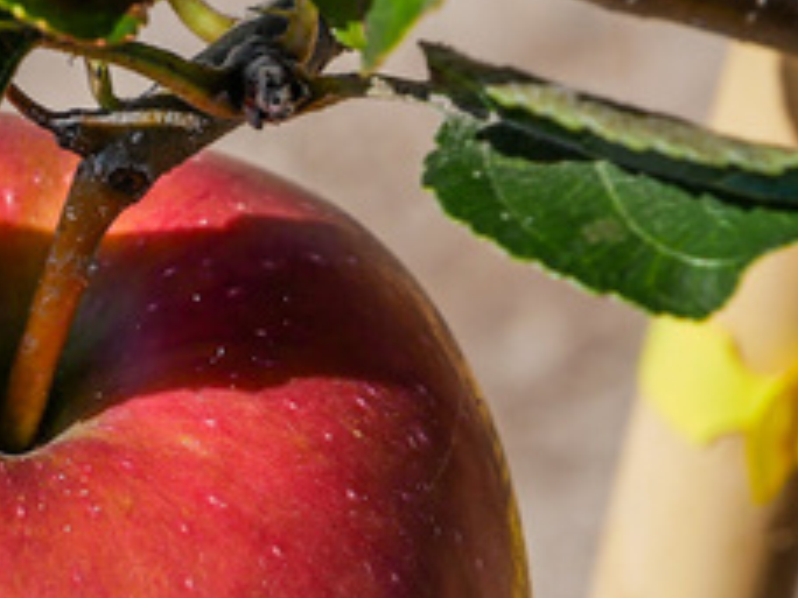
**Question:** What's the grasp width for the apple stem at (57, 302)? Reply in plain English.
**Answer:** To fit around the apple stem at (57, 302), the fingers should spread 0.3 cm.

